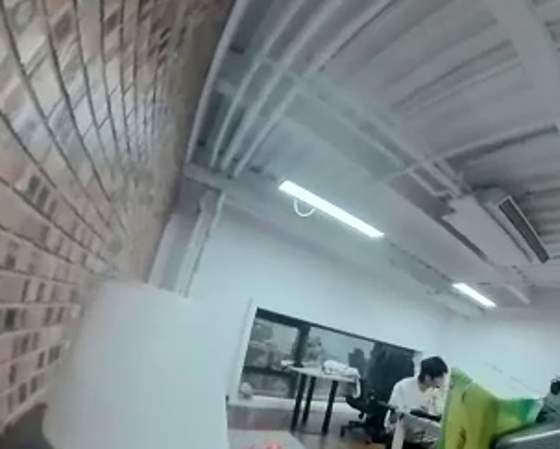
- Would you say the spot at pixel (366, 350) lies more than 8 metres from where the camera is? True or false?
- false
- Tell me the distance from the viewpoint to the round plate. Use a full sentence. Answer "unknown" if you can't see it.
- unknown
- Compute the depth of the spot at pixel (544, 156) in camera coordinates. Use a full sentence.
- The photo places the spot at pixel (544, 156) at a depth of 1.63 metres.
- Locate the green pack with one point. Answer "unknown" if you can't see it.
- (481, 444)
